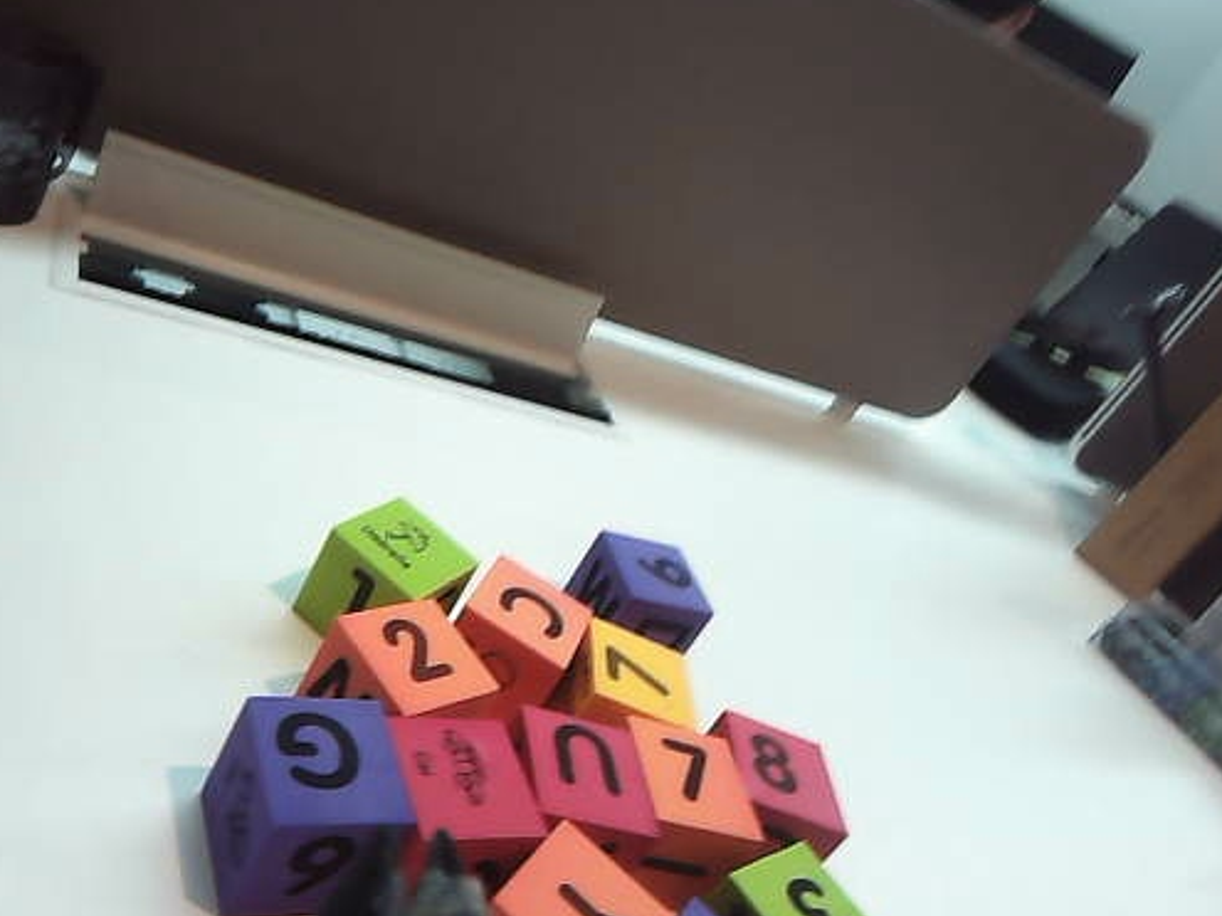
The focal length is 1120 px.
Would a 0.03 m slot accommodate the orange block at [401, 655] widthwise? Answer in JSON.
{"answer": false}

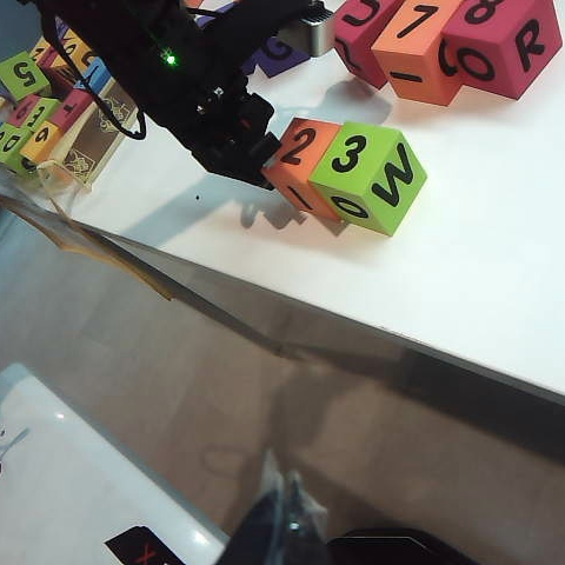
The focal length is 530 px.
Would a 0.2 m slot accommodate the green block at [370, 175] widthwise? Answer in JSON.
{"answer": true}

